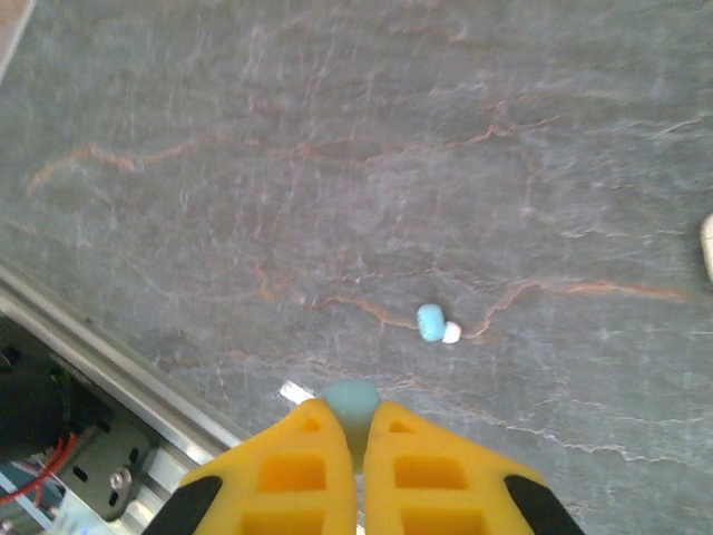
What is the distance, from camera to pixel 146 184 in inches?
13.35

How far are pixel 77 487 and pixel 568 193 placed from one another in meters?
0.388

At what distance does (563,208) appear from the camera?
0.243 metres

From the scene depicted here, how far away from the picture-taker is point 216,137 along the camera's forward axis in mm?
323

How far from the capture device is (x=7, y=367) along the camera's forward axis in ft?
1.058

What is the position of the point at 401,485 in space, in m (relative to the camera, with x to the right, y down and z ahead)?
(0.006, 0.035, 0.068)

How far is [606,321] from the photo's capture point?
0.756 feet

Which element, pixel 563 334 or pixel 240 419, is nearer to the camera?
pixel 563 334

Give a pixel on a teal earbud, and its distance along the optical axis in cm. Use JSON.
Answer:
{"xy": [353, 402], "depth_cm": 8.8}

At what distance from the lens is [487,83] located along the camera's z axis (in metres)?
0.265

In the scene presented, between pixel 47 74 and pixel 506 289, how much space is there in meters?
0.435

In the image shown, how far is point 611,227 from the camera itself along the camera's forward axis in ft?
0.771

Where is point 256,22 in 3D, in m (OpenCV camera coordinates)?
(-0.078, -0.181, 0.324)

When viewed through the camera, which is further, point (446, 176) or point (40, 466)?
point (40, 466)

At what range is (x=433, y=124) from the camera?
0.272 metres

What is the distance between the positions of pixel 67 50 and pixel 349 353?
14.68 inches

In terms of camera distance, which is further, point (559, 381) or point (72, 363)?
point (72, 363)

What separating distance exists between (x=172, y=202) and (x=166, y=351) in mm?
111
